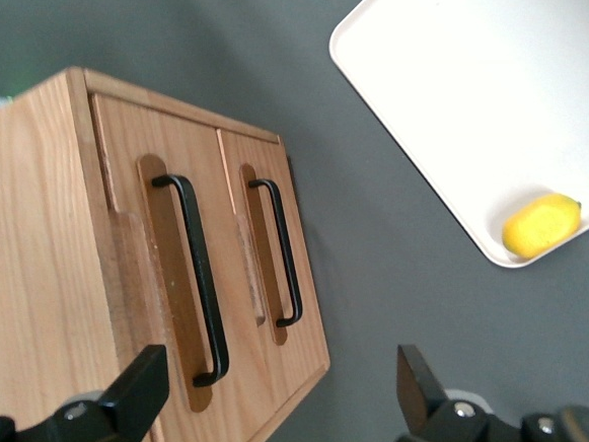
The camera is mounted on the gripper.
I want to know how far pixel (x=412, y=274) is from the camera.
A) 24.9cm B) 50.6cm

B) 50.6cm

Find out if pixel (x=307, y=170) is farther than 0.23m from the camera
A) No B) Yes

B) Yes

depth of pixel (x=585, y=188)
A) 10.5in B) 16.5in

B) 16.5in

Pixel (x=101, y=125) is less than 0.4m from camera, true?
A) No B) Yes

B) Yes

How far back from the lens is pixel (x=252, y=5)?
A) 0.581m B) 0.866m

A) 0.581m

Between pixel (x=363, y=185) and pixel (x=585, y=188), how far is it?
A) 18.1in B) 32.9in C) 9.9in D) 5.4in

C) 9.9in

